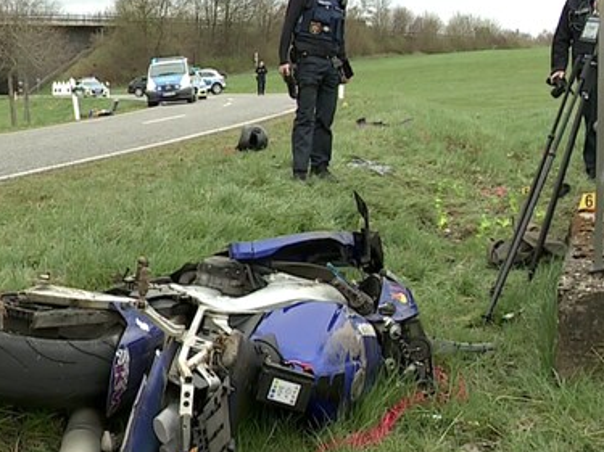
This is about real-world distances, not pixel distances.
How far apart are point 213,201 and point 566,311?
356 cm

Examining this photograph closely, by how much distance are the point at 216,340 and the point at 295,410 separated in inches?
16.6

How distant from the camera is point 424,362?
4020mm

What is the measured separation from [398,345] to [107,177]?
539 cm

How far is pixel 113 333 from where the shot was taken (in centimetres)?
343

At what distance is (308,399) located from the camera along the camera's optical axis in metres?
3.39

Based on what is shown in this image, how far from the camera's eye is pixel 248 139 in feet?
35.9

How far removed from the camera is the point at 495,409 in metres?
3.73

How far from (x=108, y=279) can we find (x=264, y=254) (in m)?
0.91

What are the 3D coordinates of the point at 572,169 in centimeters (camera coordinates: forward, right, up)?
(959, 280, 58)

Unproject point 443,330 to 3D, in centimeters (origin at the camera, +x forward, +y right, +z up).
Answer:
(498, 78, -58)

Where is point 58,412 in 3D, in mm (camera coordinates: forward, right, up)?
(3331, -949, -731)

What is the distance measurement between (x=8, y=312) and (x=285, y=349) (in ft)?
3.95

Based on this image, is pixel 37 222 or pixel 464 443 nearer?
pixel 464 443

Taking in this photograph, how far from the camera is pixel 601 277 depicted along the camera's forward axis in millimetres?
3968

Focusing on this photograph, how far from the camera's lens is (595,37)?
4.35m

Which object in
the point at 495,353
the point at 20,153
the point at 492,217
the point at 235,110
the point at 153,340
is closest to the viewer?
the point at 153,340

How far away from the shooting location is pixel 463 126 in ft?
47.2

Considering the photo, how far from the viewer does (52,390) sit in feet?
10.4

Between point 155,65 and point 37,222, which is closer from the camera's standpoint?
point 37,222

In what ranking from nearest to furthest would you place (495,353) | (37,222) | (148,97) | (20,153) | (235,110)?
(495,353)
(37,222)
(20,153)
(235,110)
(148,97)

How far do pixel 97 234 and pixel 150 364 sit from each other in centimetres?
247
